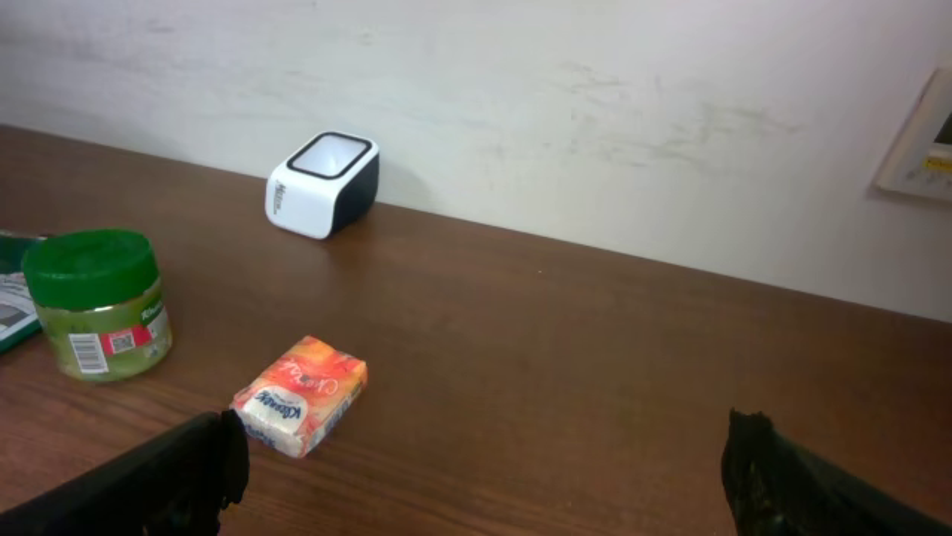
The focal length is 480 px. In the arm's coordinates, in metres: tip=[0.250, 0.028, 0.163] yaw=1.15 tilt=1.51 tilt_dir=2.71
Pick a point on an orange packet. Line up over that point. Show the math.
Orange packet: pixel (292, 404)
Where the gripper would land: below the picture
Error right in the picture: about -0.092 m
Error up in the picture: about 0.151 m
Picture right, in the arm's axes = (cos(yaw), sin(yaw)) = (cos(1.15), sin(1.15)) = (0.408, 0.913)
Picture up, in the arm's axes = (-sin(yaw), cos(yaw)) = (-0.913, 0.408)
Move = error right * picture right + error up * picture up = -0.092 * (0.408, 0.913) + 0.151 * (-0.913, 0.408) = (-0.175, -0.022) m
Target = tip + move = (0.250, 0.028) + (-0.175, -0.022) = (0.075, 0.006) m
Distance to move = sqrt((-0.175)^2 + (-0.022)^2) = 0.176 m
Lined up before the move (within 0.02 m)? 0.176 >= 0.02, so no
